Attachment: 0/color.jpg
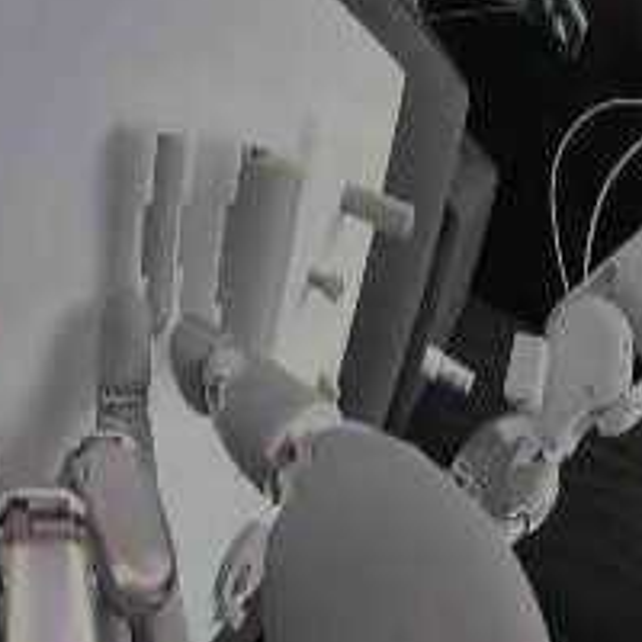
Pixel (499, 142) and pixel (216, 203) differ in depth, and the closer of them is pixel (216, 203).
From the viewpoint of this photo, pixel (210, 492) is 22.3 centimeters away.
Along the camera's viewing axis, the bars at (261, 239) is 15.0 centimeters out.
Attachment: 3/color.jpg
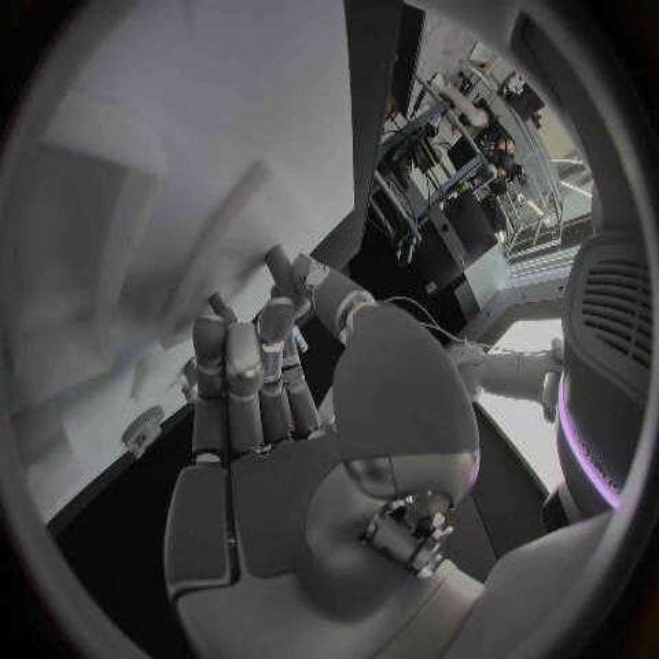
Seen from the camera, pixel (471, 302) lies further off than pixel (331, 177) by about 259.9 centimeters.
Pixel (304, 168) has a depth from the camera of 8.5 centimeters.
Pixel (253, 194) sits 7.2 centimeters from the camera.
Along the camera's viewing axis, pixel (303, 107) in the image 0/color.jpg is 19.7 centimeters out.
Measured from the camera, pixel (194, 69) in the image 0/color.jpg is 13.0 centimeters away.
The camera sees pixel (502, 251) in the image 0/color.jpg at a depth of 317.2 centimeters.
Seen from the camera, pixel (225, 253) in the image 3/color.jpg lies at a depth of 8.6 centimeters.
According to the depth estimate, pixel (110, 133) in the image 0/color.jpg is 10.7 centimeters from the camera.
